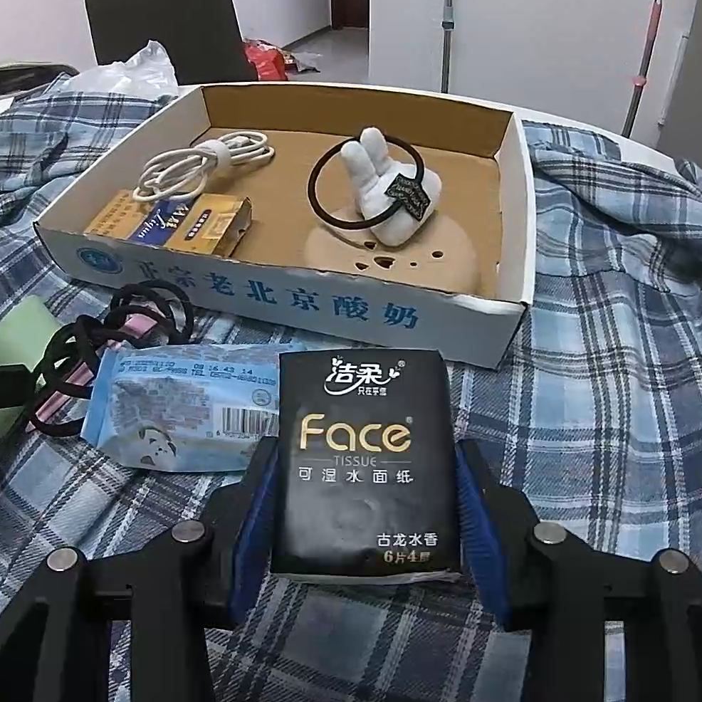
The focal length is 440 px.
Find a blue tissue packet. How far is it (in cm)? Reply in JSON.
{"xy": [179, 406], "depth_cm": 12.9}
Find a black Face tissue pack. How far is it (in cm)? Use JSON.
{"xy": [364, 463], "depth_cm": 10.7}
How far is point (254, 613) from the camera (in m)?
0.117
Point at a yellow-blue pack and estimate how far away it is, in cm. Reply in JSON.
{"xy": [184, 223], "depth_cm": 20.7}
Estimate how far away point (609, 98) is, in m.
1.015
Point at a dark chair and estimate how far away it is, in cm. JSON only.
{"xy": [166, 16], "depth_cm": 74.7}
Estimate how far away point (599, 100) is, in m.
1.033
